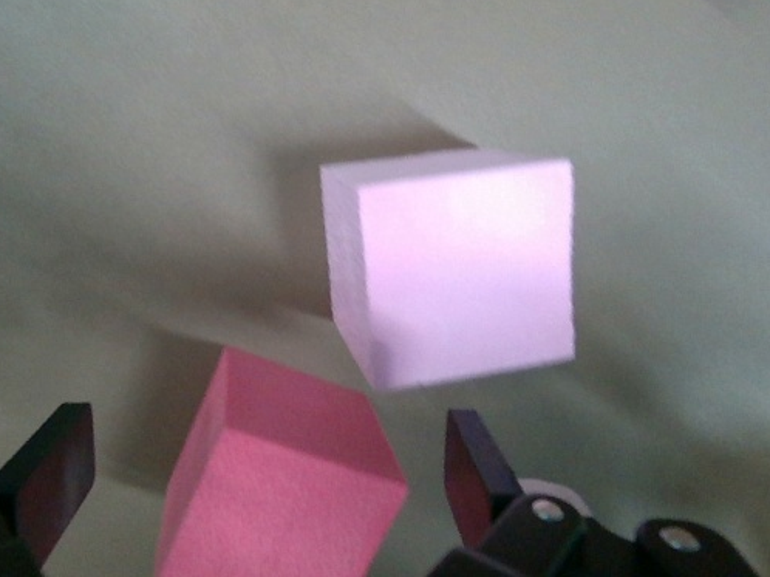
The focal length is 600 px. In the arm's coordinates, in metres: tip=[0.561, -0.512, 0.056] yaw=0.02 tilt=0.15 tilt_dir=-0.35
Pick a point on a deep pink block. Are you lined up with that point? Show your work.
Deep pink block: pixel (280, 477)
Going straight down, the gripper lands at: (267, 420)
Offset right in the picture ~ 0.003 m
Offset up in the picture ~ -0.013 m
Picture right, in the arm's axes = (cos(yaw), sin(yaw)) = (cos(0.02), sin(0.02)) = (1.000, 0.020)
Picture up, in the arm's axes = (-sin(yaw), cos(yaw)) = (-0.020, 1.000)
Move = offset right * picture right + offset up * picture up = 0.003 * (1.000, 0.020) + (-0.013) * (-0.020, 1.000) = (0.003, -0.013) m
New position = tip + move = (0.561, -0.512) + (0.003, -0.013) = (0.564, -0.525) m
Length of the move = sqrt(0.003**2 + (-0.013)**2) = 0.013 m
Lined up (within 0.02 m)? 0.013 < 0.02, so yes
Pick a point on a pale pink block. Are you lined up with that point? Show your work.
Pale pink block: pixel (450, 268)
Going straight down, the gripper lands at: (267, 420)
Offset right in the picture ~ 0.051 m
Offset up in the picture ~ 0.046 m
Picture right, in the arm's axes = (cos(yaw), sin(yaw)) = (cos(0.02), sin(0.02)) = (1.000, 0.020)
Picture up, in the arm's axes = (-sin(yaw), cos(yaw)) = (-0.020, 1.000)
Move = offset right * picture right + offset up * picture up = 0.051 * (1.000, 0.020) + 0.046 * (-0.020, 1.000) = (0.050, 0.047) m
New position = tip + move = (0.561, -0.512) + (0.050, 0.047) = (0.611, -0.465) m
Length of the move = sqrt(0.050**2 + 0.047**2) = 0.069 m
Lined up (within 0.02 m)? 0.069 >= 0.02, so no
